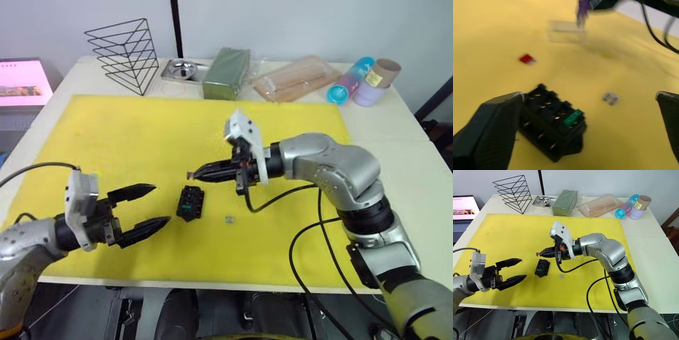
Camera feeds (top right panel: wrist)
- Which has the larger depth value, the green fuse near <572, 118> or the red fuse near <527, 59>?
- The red fuse
- Please tell me the depth of pixel <540, 158> as seen from the camera.
- 0.175 metres
- For the log: distance between the green fuse near <572, 118> and the red fuse near <527, 59>?
- 0.138 metres
- How far would I have to move to get from pixel <540, 158> to pixel <528, 131> in a straight line?
- 0.027 metres
- Say the depth of pixel <477, 117>.
- 0.068 metres
- Given 0.4 metres, is pixel <528, 131> nearer the camera than that? Return a boolean.
- True
